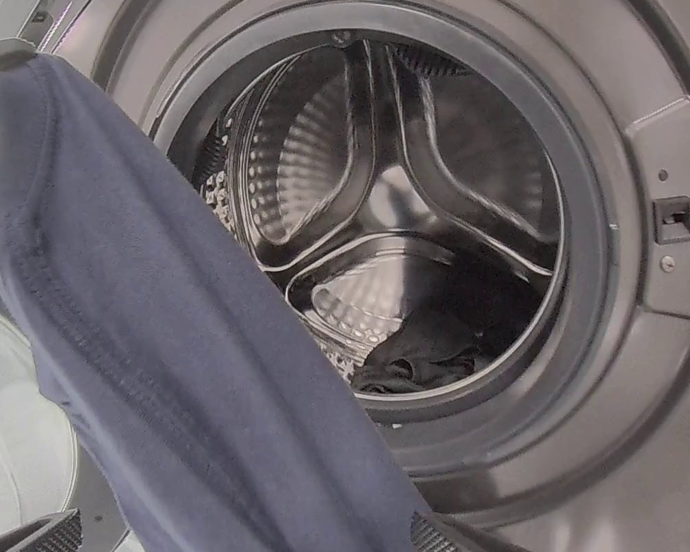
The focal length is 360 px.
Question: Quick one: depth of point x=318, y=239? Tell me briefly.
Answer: Point x=318, y=239 lies at roughly 54.0 cm from the camera.

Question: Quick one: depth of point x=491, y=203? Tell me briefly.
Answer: Point x=491, y=203 lies at roughly 45.2 cm from the camera.

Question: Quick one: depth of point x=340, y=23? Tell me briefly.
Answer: Point x=340, y=23 lies at roughly 16.7 cm from the camera.

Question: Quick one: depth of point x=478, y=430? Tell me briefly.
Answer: Point x=478, y=430 lies at roughly 22.7 cm from the camera.

